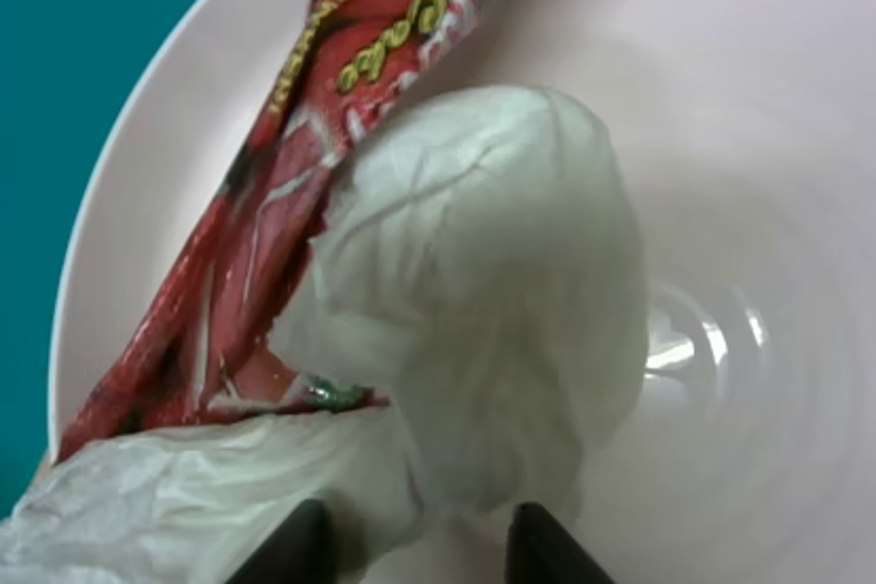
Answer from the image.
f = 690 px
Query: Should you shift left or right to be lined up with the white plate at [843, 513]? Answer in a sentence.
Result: To center on the white plate at [843, 513], the arm must translate right.
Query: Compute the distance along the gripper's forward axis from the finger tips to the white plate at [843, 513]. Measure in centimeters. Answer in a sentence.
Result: The remaining forward travel before the fingers are even with the white plate at [843, 513] is 1.2 cm.
